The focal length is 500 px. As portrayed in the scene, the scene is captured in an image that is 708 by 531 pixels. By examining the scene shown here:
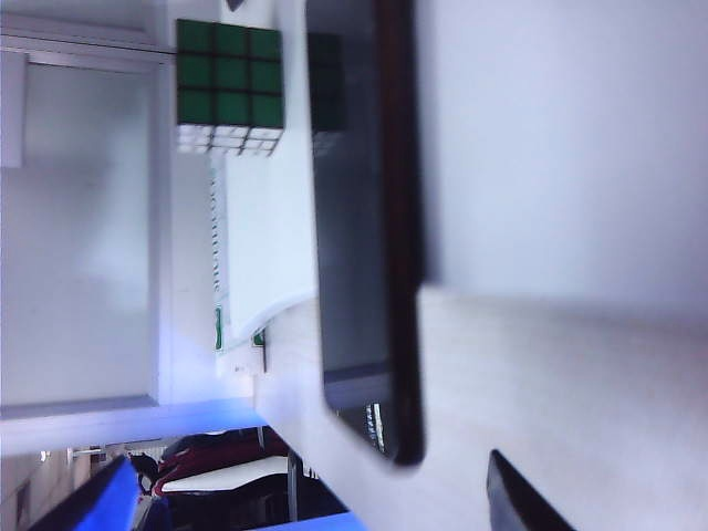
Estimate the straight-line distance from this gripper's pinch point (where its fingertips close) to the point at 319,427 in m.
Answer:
0.37

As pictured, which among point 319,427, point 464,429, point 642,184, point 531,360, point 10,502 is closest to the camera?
point 642,184

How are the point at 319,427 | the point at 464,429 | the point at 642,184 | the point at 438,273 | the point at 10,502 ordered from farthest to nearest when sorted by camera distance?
the point at 10,502 > the point at 319,427 > the point at 464,429 > the point at 438,273 > the point at 642,184

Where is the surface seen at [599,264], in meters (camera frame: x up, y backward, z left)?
(0.000, -0.076, -0.036)

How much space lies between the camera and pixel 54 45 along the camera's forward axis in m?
0.77

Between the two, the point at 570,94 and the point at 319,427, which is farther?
the point at 319,427

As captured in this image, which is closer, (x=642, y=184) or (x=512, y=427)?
(x=642, y=184)

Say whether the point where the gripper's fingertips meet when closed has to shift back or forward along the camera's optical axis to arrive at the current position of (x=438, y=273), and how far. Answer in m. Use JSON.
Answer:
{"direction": "forward", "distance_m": 0.029}

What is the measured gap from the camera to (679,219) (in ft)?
0.21

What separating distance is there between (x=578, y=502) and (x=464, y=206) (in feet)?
0.36

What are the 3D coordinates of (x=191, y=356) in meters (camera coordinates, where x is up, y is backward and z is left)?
(-0.147, -0.797, 0.266)

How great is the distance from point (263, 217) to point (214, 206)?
0.39 meters

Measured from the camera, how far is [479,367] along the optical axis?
0.683ft

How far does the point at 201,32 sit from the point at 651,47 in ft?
0.86

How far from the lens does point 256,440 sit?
2295 millimetres

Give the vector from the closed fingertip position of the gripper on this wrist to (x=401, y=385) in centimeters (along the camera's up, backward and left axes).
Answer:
(0.6, -3.4, -1.9)

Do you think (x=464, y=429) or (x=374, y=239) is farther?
(x=464, y=429)

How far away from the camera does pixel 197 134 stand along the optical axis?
0.942ft

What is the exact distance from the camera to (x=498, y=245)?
0.329ft

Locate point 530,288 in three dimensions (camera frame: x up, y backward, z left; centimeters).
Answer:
(-0.4, -9.2, -3.1)

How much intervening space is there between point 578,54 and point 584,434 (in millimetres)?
119

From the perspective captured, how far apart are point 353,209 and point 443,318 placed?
99 millimetres

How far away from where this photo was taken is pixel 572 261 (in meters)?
0.08

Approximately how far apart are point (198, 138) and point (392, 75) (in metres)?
0.19

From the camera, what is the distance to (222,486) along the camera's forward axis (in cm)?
201.6

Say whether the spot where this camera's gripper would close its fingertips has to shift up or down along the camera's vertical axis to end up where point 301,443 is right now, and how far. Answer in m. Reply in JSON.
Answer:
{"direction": "down", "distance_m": 0.145}

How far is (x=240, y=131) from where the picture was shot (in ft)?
0.94
